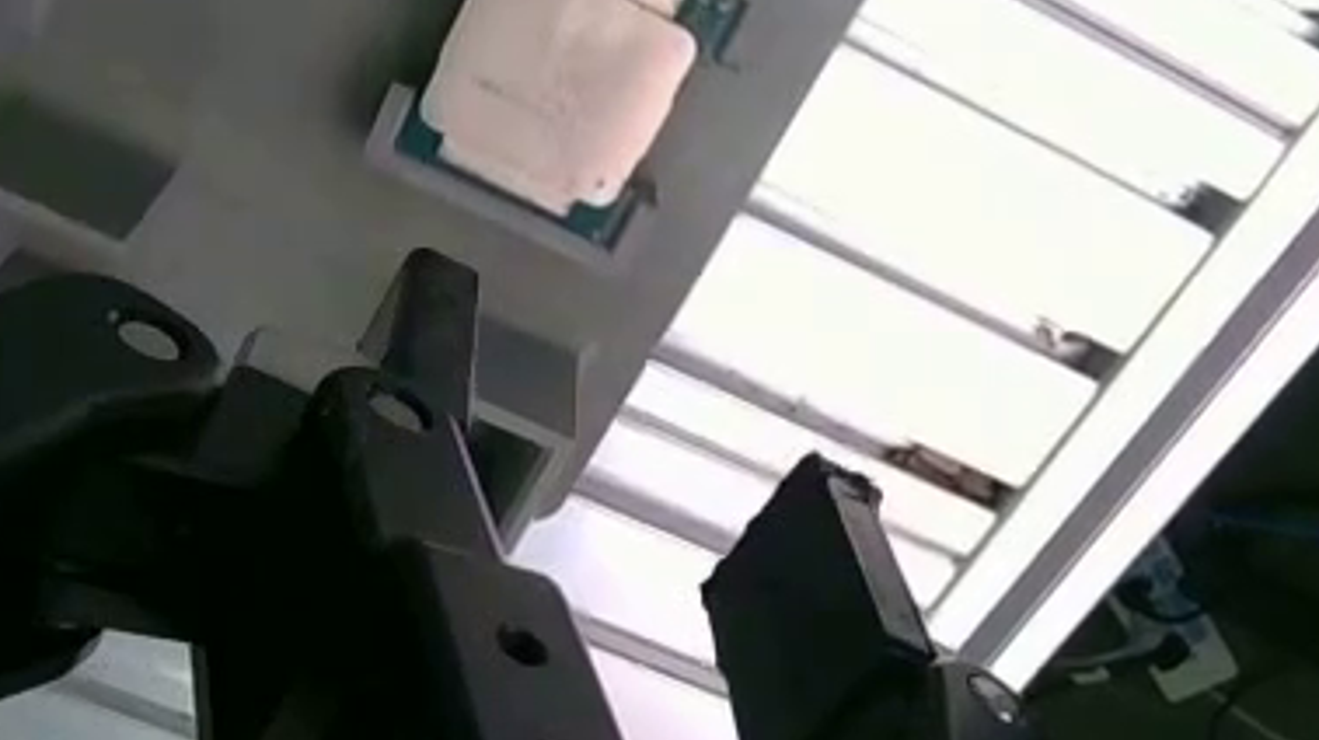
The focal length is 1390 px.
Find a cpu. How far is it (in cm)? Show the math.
Pixel: (553, 71)
Edge pixels: (454, 21), (660, 124)
Span in pixels = √((660 − 454)² + (124 − 21)²) = 230 px
True span ≈ 4.3 cm
Depth = focal length × true span / span in pixels = 1390 × 4.3 / 230 = 26.0 cm
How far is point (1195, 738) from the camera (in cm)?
142.9
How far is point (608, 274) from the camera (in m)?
0.29
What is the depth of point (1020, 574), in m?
0.34
